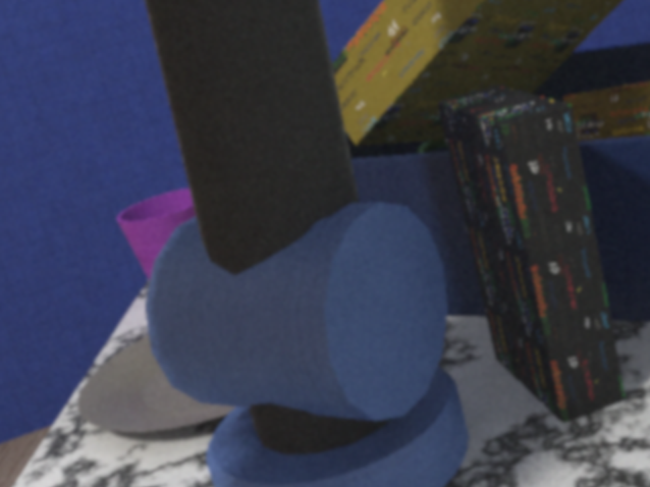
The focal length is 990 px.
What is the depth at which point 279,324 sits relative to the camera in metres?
0.462

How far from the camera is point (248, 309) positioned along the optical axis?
47.3cm

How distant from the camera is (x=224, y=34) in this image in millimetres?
450

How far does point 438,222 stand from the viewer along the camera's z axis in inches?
26.76

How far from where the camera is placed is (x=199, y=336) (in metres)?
0.496

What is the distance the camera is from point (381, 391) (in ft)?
1.573

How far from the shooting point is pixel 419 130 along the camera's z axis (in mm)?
786

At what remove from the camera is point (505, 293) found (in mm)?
559

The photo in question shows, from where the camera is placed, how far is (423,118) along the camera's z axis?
77.0 centimetres
